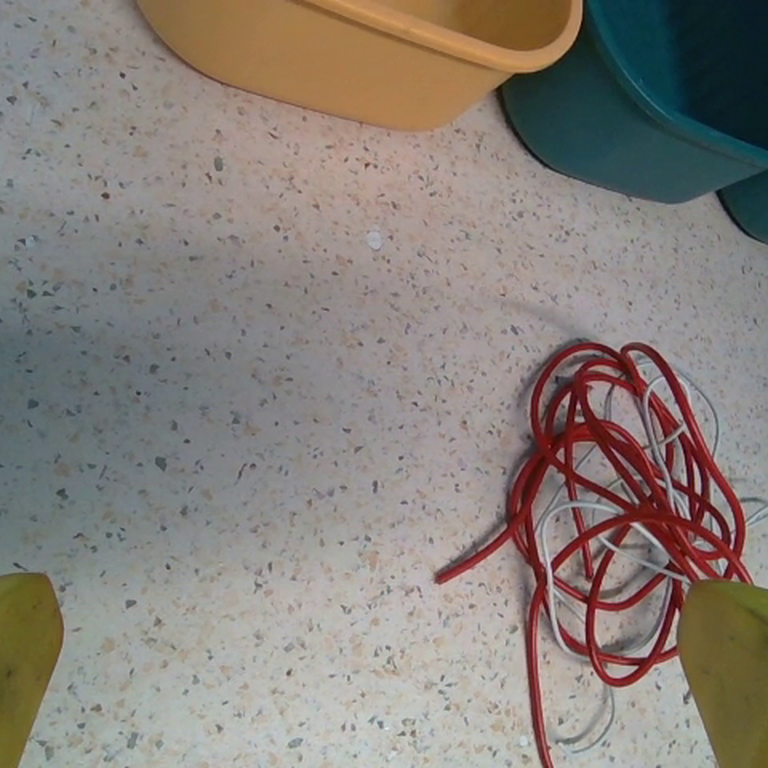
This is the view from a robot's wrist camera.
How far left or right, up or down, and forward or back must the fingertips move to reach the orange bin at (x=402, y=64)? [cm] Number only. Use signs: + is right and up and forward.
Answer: (+1.0, +7.3, +16.0)
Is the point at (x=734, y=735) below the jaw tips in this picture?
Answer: yes
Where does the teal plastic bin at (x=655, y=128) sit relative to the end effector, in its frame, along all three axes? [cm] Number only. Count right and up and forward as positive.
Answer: (+11.5, +5.1, +20.4)
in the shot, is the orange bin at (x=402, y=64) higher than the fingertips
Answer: yes
